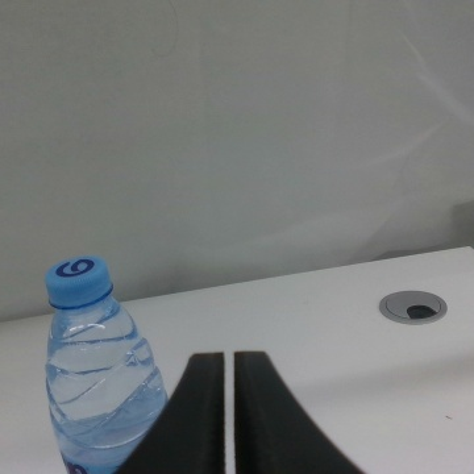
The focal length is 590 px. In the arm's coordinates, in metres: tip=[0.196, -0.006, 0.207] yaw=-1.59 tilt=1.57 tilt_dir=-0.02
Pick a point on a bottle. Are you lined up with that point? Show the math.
Bottle: at (107, 394)
Where the gripper would land if lowered vertically: below the image
Offset right in the image ≈ -0.068 m
Offset up in the image ≈ 0.144 m
Image right, in the arm's axes = (cos(yaw), sin(yaw)) = (cos(-1.59), sin(-1.59)) = (-0.019, -1.000)
Image up, in the arm's axes = (-sin(yaw), cos(yaw)) = (1.000, -0.019)
Move = offset right × image right + offset up × image up = -0.068 × (-0.019, -1.000) + 0.144 × (1.000, -0.019) = (0.145, 0.065) m
Target = tip + move = (0.196, -0.006) + (0.145, 0.065) = (0.341, 0.059) m
Length of the move = √(0.145² + 0.065²) = 0.159 m
Lined up (within 0.02 m)? 0.159 ≥ 0.02, so no
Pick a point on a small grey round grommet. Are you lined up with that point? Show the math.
Small grey round grommet: at (408, 307)
Where the gripper would land if lowered vertically: below the image
Offset right in the image ≈ 0.149 m
Offset up in the image ≈ 0.380 m
Image right, in the arm's axes = (cos(yaw), sin(yaw)) = (cos(-1.59), sin(-1.59)) = (-0.019, -1.000)
Image up, in the arm's axes = (-sin(yaw), cos(yaw)) = (1.000, -0.019)
Move = offset right × image right + offset up × image up = 0.149 × (-0.019, -1.000) + 0.380 × (1.000, -0.019) = (0.377, -0.156) m
Target = tip + move = (0.196, -0.006) + (0.377, -0.156) = (0.573, -0.162) m
Length of the move = √(0.377² + (-0.156)²) = 0.408 m
Lined up (within 0.02 m)? 0.408 ≥ 0.02, so no
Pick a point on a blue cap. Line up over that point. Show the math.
Blue cap: at (77, 278)
Where the gripper would land if lowered vertically: below the image
Offset right in the image ≈ -0.072 m
Offset up in the image ≈ 0.151 m
Image right, in the arm's axes = (cos(yaw), sin(yaw)) = (cos(-1.59), sin(-1.59)) = (-0.019, -1.000)
Image up, in the arm's axes = (-sin(yaw), cos(yaw)) = (1.000, -0.019)
Move = offset right × image right + offset up × image up = -0.072 × (-0.019, -1.000) + 0.151 × (1.000, -0.019) = (0.152, 0.069) m
Target = tip + move = (0.196, -0.006) + (0.152, 0.069) = (0.348, 0.063) m
Length of the move = √(0.152² + 0.069²) = 0.167 m
Lined up before the move (within 0.02 m)? 0.167 ≥ 0.02, so no
